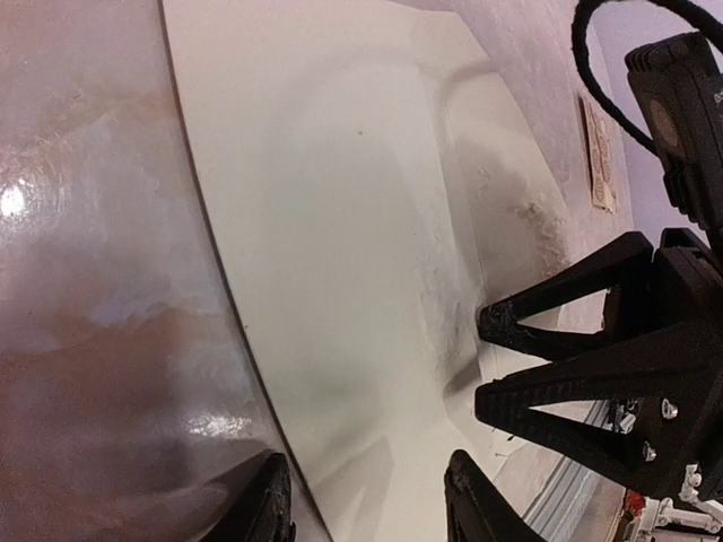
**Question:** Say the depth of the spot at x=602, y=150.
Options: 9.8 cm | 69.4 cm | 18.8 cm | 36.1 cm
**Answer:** 36.1 cm

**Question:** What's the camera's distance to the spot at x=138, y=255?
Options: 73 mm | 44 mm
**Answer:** 73 mm

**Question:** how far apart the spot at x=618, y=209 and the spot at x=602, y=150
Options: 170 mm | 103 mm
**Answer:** 103 mm

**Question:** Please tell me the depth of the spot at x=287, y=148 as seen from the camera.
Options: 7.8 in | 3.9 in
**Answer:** 3.9 in

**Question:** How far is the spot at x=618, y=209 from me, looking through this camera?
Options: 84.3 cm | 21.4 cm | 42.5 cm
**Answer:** 42.5 cm

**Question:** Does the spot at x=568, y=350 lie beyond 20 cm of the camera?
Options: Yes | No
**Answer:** No

